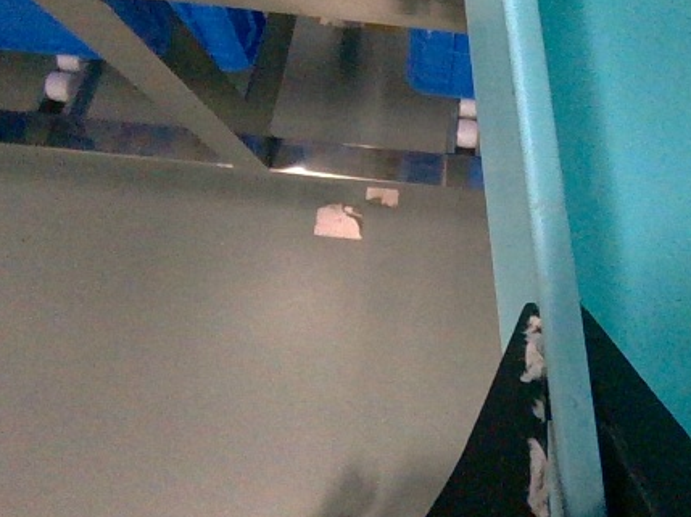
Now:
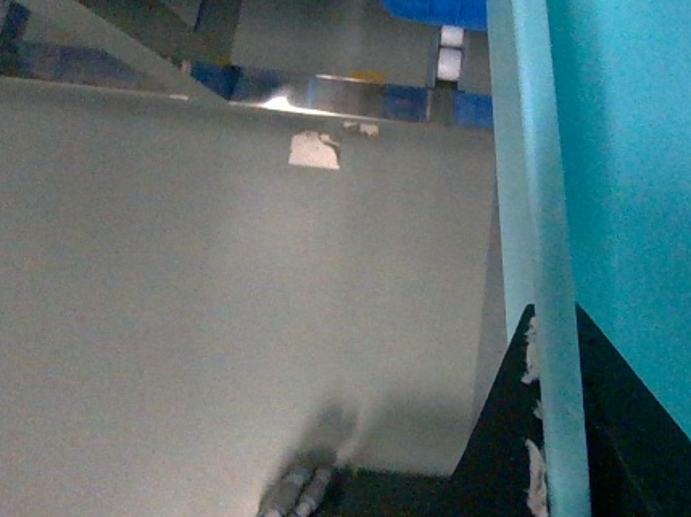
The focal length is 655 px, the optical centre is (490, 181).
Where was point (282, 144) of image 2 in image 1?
[309, 216]
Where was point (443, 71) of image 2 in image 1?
[461, 140]
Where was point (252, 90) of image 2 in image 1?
[288, 158]
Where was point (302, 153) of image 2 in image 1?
[326, 224]
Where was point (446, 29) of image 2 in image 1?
[464, 102]
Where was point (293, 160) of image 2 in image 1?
[319, 231]
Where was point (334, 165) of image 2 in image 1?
[356, 235]
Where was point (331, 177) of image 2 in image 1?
[353, 247]
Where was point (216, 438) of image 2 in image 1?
[240, 507]
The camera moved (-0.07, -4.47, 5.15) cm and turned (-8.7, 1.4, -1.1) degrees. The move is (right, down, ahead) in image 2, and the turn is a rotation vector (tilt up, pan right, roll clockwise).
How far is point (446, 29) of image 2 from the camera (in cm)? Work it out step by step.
In image 1: (464, 102)
Lens distortion: small
Without the rotation = (464, 102) rotated by (8.7, -1.4, 1.1) degrees = (449, -2)
Shift in y = -2 - 29 = -31 px
Pixels from centre = -2 - 181 = -183 px
Depth = (focal length * move down - pixels from centre * move ahead) / shift = (655 * (-4.47) - (-183) * 5.15) / (-31) = (-2927.85 - (-942.45)) / (-31) = -1985.4 / (-31) = 64.0 cm
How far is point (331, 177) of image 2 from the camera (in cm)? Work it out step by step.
In image 1: (353, 247)
Lens distortion: small
Without the rotation = (353, 247) rotated by (8.7, -1.4, 1.1) degrees = (336, 145)
Shift in y = 145 - 177 = -32 px
Pixels from centre = 145 - 181 = -36 px
Depth = (focal length * move down - pixels from centre * move ahead) / shift = (655 * (-4.47) - (-36) * 5.15) / (-32) = (-2927.85 - (-185.4)) / (-32) = -2742.45 / (-32) = 85.7 cm
